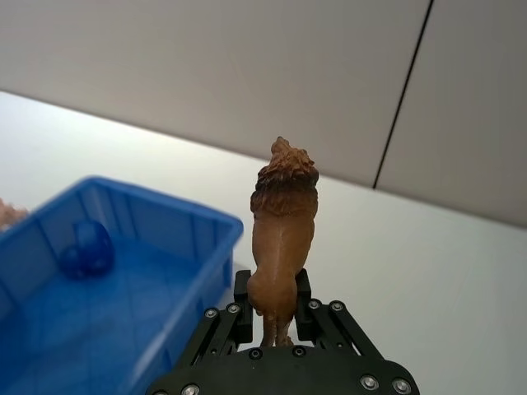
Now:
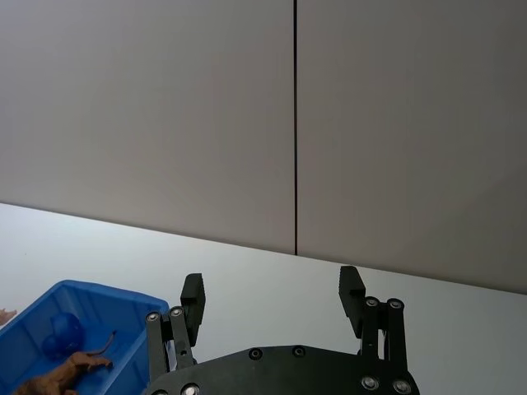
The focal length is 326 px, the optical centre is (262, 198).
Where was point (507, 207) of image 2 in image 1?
out of view
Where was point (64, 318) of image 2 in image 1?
[91, 227]
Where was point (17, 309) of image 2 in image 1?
[29, 208]
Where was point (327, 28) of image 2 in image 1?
out of view
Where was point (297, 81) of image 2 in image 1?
out of view
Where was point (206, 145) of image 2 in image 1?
[291, 28]
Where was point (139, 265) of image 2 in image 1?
[180, 180]
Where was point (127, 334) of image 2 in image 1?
[172, 259]
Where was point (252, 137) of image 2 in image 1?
[363, 20]
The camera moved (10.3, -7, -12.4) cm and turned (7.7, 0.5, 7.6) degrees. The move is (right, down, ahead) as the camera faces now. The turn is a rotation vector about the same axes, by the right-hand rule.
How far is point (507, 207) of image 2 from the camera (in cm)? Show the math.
Match in image 1: out of view, so can't triangulate
Depth ≈ 43.3 cm
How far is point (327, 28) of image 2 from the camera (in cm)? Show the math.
Match in image 1: out of view, so can't triangulate
Depth ≈ 41.0 cm
